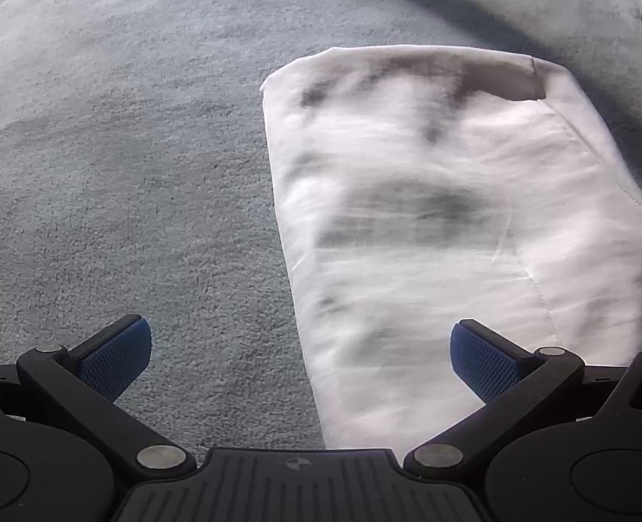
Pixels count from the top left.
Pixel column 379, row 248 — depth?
20.5 centimetres
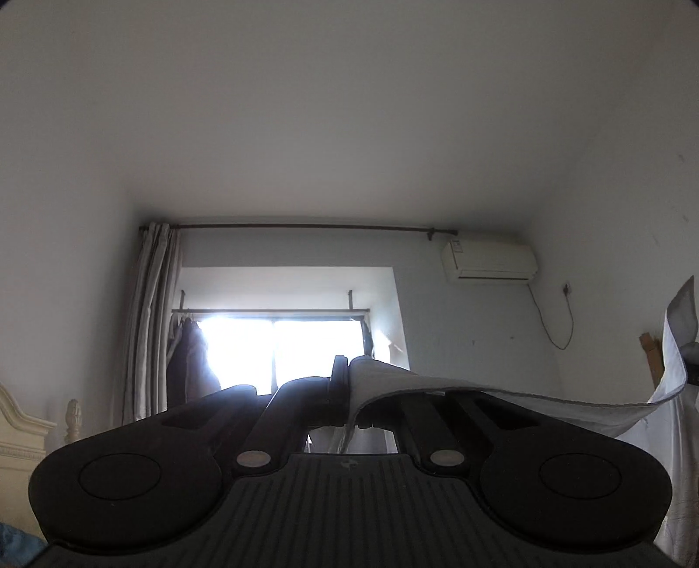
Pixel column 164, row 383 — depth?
147.9 centimetres
